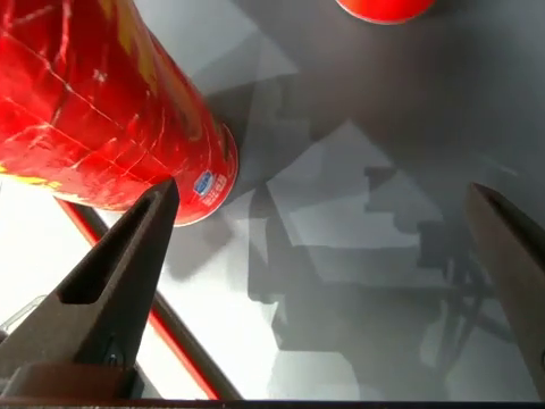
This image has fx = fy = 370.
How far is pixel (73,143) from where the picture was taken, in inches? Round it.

around 4 in

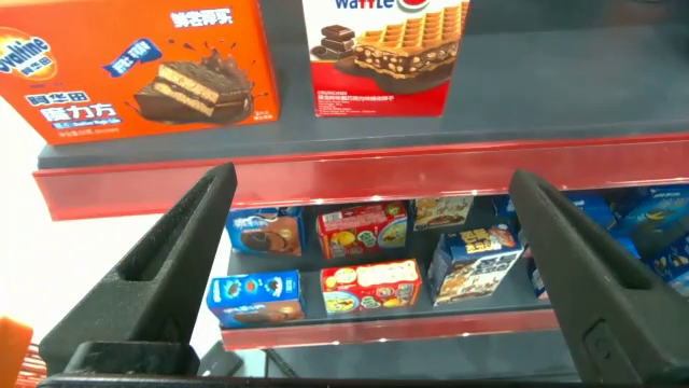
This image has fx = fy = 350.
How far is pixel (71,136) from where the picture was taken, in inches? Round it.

around 10 in

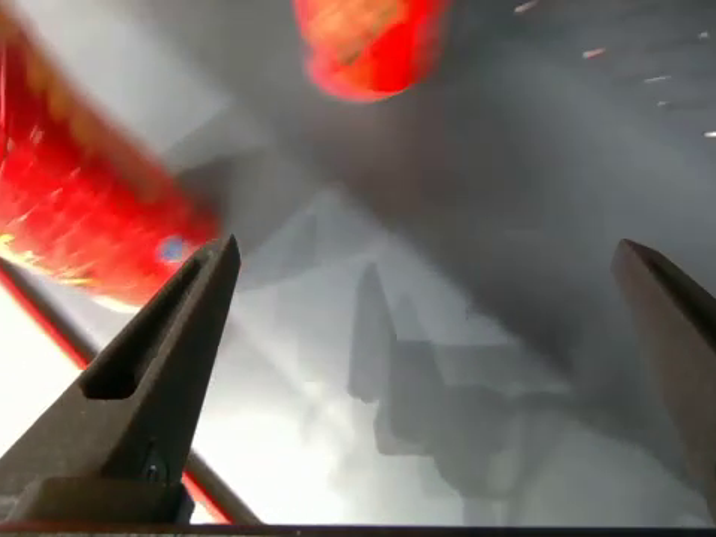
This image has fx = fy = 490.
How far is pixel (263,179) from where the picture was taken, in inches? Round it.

around 11 in

